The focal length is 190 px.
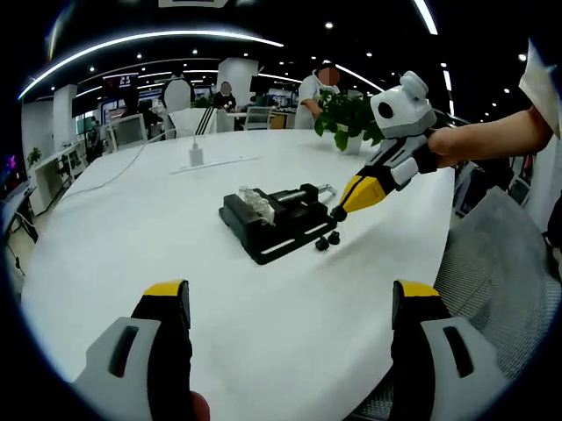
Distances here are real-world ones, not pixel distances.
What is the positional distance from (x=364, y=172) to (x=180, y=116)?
1142 millimetres

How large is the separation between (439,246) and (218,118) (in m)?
1.296

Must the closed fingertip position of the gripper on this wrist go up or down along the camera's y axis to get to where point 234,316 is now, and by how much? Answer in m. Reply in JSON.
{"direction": "down", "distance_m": 0.049}

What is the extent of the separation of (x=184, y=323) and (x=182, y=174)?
45.7 centimetres

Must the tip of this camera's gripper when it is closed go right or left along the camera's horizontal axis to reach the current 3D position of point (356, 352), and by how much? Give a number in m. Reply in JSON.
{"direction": "right", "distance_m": 0.059}

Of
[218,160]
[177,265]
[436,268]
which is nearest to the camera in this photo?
[177,265]

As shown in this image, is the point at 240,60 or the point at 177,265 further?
the point at 240,60

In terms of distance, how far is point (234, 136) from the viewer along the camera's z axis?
93.7 cm

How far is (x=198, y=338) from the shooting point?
0.392 ft

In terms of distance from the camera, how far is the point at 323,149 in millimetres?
808

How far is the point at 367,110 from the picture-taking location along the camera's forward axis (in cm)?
65.0

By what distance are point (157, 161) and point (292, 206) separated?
1.765 feet

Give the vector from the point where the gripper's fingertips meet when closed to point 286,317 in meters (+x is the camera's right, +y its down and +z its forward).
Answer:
(-0.005, 0.051, 0.039)

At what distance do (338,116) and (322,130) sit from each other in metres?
0.094

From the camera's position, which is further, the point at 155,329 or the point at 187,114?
the point at 187,114

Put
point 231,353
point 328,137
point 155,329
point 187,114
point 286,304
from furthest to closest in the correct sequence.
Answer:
point 328,137
point 187,114
point 286,304
point 231,353
point 155,329

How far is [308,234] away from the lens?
26.3 cm

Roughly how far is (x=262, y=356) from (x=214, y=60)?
6492 mm

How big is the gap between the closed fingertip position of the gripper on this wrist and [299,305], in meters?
0.069

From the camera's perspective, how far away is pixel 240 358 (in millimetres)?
112

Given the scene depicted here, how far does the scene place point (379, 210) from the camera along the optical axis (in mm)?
357

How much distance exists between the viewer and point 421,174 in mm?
696

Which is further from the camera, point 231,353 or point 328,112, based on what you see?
point 328,112

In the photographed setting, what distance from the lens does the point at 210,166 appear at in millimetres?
497

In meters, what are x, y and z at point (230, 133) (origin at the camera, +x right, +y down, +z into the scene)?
(-0.338, -0.414, 1.004)

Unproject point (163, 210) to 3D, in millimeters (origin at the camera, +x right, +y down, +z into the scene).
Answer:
(-225, 13, 283)

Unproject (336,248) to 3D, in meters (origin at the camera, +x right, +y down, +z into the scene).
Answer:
(0.069, 0.063, 0.250)
